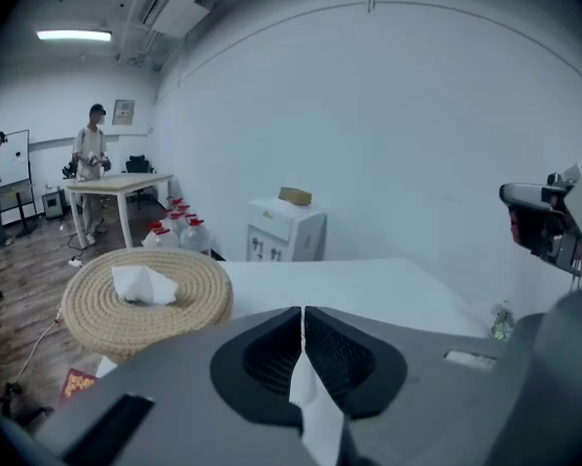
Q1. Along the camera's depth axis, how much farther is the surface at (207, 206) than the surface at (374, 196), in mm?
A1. The gap is 913 mm.

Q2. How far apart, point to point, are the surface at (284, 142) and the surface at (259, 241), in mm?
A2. It comes to 618 mm.

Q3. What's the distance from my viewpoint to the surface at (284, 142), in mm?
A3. Its depth is about 892 mm.

